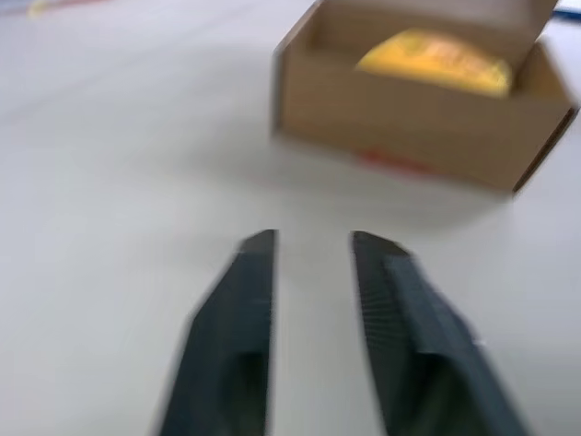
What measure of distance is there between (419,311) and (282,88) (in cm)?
20.0

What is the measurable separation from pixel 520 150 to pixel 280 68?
0.496 ft

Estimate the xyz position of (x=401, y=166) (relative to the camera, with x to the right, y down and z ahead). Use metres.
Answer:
(0.074, -0.034, 0.241)

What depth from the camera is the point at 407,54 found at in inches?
9.55

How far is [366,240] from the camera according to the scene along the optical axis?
0.094 metres

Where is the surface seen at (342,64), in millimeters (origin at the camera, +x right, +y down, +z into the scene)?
(31, -90, 212)

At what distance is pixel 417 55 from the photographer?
0.792ft

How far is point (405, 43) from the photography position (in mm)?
252

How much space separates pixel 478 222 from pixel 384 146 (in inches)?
2.90

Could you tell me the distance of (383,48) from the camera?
9.95 inches

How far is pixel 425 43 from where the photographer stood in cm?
25.2

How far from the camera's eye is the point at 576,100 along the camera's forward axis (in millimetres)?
190

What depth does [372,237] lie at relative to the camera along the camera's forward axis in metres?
0.099

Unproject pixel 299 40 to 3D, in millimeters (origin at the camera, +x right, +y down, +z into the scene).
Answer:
(6, -122, 248)

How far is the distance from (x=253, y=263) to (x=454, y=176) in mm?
201

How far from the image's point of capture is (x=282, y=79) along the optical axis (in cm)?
23.0

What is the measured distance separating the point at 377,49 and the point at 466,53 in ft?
0.201
